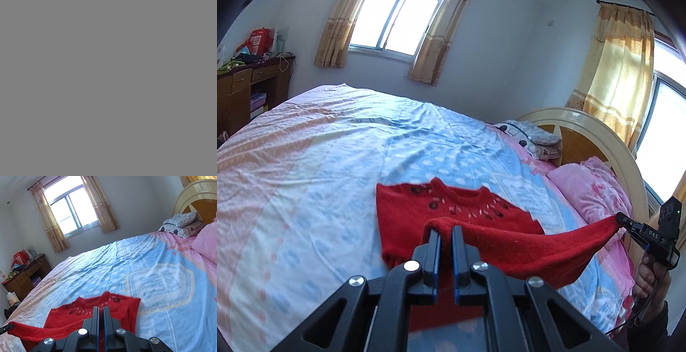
Given the wooden desk at (26, 279) and the spot at (168, 341), the farther one from the lens is the wooden desk at (26, 279).
Weighing the spot at (185, 268) against the spot at (72, 286) for camera distance, the nearer is the spot at (185, 268).
The spot at (34, 244) appears at a camera distance of 2.3 m.
The straight-line distance between the wooden desk at (26, 279) and the spot at (108, 212) is 2.0 m.
